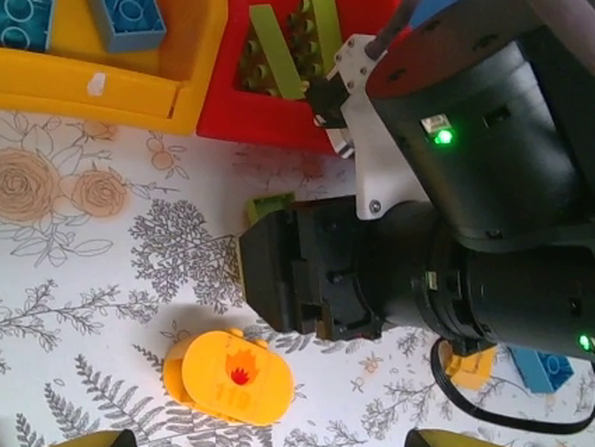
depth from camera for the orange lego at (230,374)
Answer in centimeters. The orange lego at (230,374) has a depth from the camera of 27.0 cm.
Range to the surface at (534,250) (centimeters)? The z-distance from the camera to the surface at (534,250) is 18.1 cm.
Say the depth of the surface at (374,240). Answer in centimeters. The distance between the lens and the surface at (374,240) is 24.1 cm.
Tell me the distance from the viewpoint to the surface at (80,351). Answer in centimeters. The distance from the camera to the surface at (80,351) is 26.3 cm.
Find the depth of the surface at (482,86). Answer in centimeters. The distance from the camera to the surface at (482,86) comes out to 13.9 cm.
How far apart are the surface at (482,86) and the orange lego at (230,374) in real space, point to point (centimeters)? In the real scene, the surface at (482,86) and the orange lego at (230,374) are separated by 18.8 cm, point to point.
